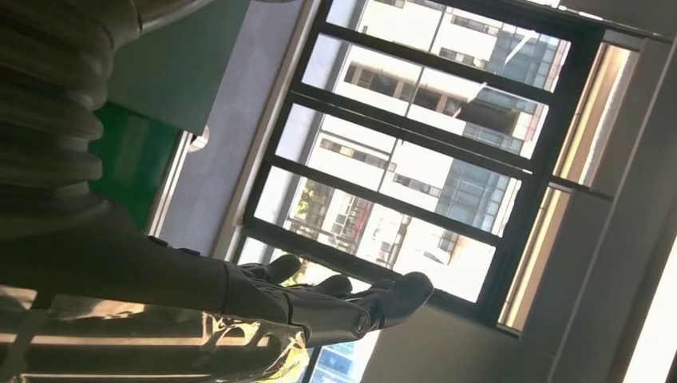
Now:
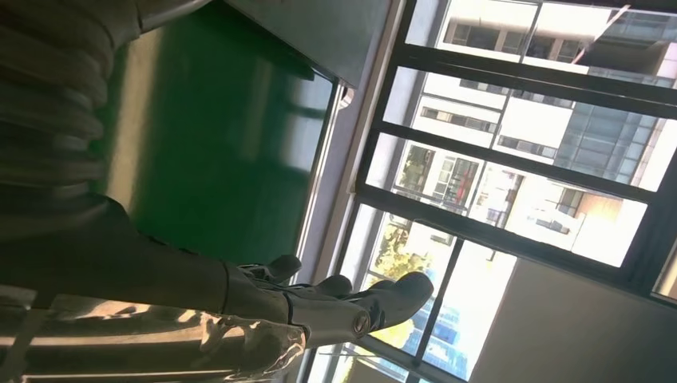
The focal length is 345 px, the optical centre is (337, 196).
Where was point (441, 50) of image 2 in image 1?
[336, 94]
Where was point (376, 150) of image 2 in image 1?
[267, 183]
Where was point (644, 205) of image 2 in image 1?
[493, 248]
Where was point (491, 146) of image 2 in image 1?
[379, 188]
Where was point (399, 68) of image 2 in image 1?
[294, 105]
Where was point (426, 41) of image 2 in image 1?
[325, 82]
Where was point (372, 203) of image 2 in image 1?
[260, 237]
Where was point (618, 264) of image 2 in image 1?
[474, 300]
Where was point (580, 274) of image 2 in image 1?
[445, 310]
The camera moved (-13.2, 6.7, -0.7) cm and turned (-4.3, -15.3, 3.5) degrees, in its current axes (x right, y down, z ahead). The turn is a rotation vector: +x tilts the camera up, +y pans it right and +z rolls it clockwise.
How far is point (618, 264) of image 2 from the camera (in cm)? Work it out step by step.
Same point in image 1: (474, 300)
Lens distortion: small
Without the rotation = (474, 300) rotated by (4.3, 15.3, -3.5) degrees = (599, 274)
Parallax in x = 599 - 618 = -19 px
Pixels from centre = 599 - 337 = 262 px
Depth = (focal length * move right - pixels from centre * move ahead) / parallax = (345 * (-13.2) - 262 * (-0.7)) / (-19) = (-4554 - (-183.4)) / (-19) = -4370.6 / (-19) = 230.0 cm
